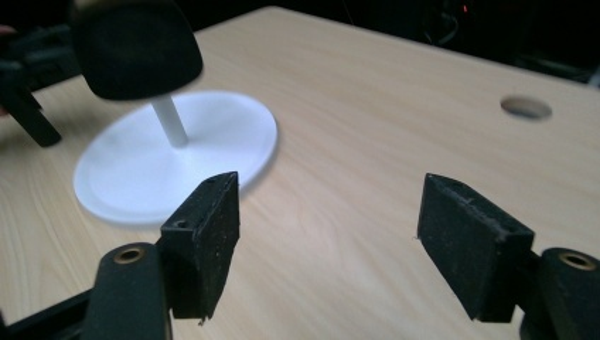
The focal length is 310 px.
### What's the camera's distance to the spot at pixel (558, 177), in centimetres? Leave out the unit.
26.3

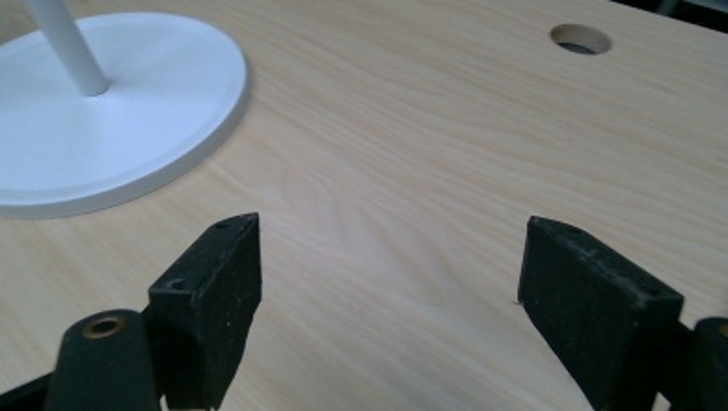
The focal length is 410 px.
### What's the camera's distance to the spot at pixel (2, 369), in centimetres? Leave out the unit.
17.0

